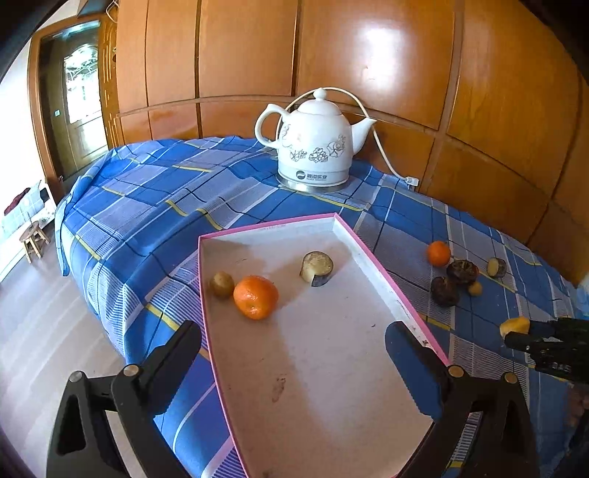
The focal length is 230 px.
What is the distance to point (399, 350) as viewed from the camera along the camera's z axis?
89mm

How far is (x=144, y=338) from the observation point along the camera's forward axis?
0.641ft

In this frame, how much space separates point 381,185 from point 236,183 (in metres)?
0.317

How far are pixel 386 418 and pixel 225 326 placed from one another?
0.175 metres

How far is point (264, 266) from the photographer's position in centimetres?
26.9

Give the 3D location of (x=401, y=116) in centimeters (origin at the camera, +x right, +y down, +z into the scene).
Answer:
(25.4, -33.0, 41.2)

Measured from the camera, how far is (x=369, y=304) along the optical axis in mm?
237

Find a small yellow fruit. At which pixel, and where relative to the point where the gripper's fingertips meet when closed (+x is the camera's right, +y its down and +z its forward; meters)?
[475,288], offset (0.268, 0.011, 0.120)

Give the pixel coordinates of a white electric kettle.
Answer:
(313, 147)

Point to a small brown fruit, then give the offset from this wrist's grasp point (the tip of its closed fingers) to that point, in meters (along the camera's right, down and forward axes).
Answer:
(222, 284), offset (-0.071, -0.007, 0.090)

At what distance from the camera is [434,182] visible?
469mm

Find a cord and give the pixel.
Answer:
[383, 151]

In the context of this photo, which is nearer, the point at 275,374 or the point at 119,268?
the point at 275,374

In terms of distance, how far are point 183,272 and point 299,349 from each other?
0.163 m

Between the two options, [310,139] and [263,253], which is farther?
[310,139]

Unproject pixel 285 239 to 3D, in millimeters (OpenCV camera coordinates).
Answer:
(-11, -23, 304)

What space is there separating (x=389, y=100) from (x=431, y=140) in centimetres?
13.8

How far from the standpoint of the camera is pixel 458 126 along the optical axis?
1.145 feet

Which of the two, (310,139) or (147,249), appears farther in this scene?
(310,139)

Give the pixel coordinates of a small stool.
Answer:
[31, 231]

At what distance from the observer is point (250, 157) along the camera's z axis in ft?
1.686

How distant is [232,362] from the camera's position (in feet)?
0.598

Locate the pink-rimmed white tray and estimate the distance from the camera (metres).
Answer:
[368,254], 0.256 metres
